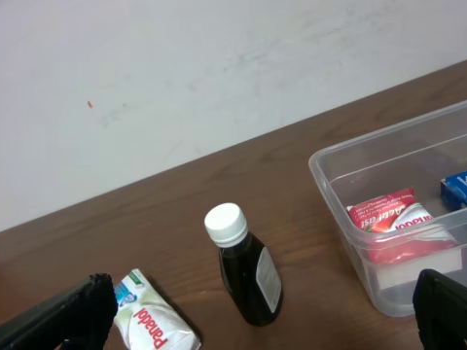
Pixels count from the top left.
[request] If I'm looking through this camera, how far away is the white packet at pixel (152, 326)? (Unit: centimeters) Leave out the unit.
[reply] 27.6
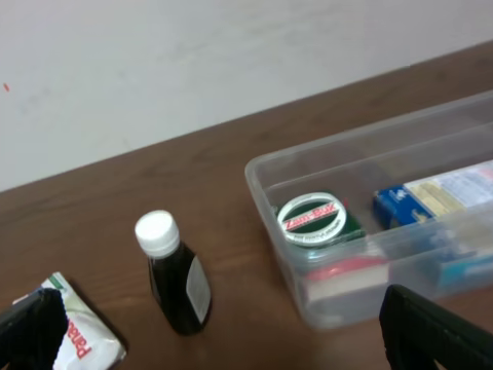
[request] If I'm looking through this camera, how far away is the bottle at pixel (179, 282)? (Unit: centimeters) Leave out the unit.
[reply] 25.8
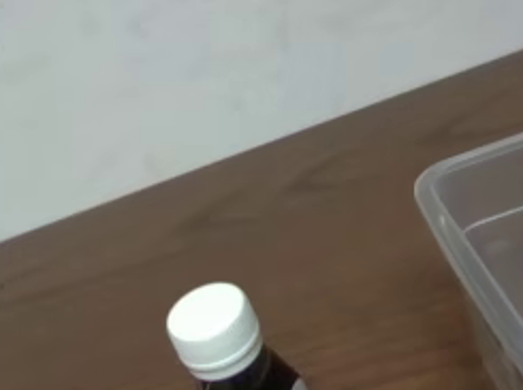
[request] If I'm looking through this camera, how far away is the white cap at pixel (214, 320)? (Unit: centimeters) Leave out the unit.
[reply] 23.7
